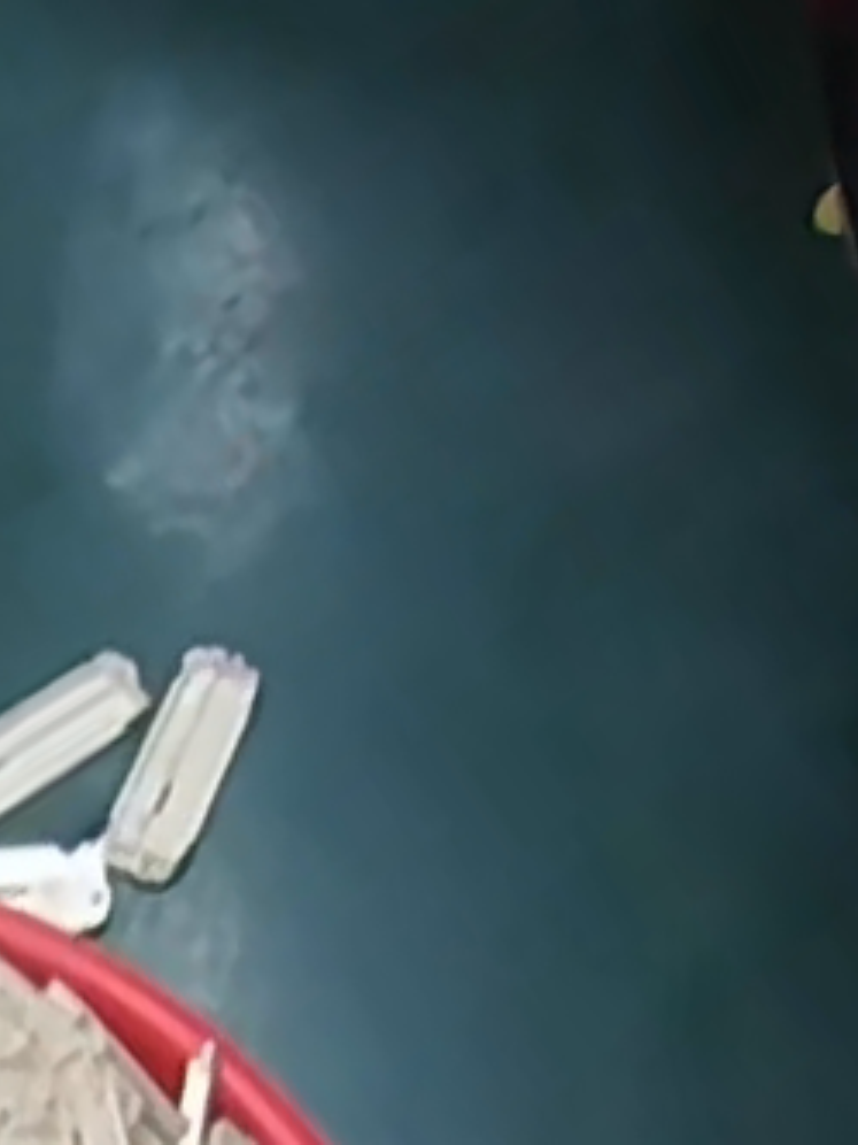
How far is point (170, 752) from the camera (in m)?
0.435
